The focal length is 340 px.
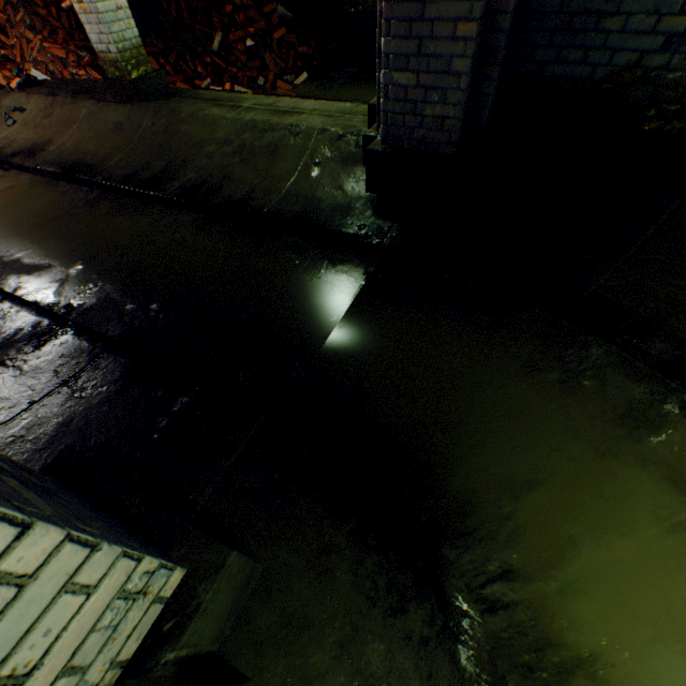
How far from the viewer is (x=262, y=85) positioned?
6473 mm

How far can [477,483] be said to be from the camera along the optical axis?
174 centimetres

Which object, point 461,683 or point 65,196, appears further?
point 65,196

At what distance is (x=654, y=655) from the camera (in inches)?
51.4

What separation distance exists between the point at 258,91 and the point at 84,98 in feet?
9.22

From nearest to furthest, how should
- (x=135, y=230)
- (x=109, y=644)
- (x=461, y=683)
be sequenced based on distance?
(x=109, y=644) < (x=461, y=683) < (x=135, y=230)

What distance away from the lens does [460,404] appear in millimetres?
2027

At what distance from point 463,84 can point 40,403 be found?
3477 mm

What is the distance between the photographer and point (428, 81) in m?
2.55

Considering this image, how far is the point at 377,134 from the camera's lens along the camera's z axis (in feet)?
10.5

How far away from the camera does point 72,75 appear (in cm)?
590

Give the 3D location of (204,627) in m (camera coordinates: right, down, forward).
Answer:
(-0.43, 0.88, 1.06)

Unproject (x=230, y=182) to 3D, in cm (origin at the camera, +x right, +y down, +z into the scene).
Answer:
(-121, -173, 371)

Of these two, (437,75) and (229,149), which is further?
(229,149)

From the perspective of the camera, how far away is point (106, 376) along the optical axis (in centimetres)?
215

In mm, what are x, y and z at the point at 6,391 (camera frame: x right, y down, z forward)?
(-2021, 293, 2062)

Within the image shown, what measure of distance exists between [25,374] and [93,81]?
19.7 feet

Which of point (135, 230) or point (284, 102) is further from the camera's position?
point (284, 102)

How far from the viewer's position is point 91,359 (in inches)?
88.5

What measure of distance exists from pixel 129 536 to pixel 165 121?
505 centimetres

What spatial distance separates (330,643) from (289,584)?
0.80 ft

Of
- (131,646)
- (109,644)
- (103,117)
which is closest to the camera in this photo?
(109,644)

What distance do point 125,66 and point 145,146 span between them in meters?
1.17
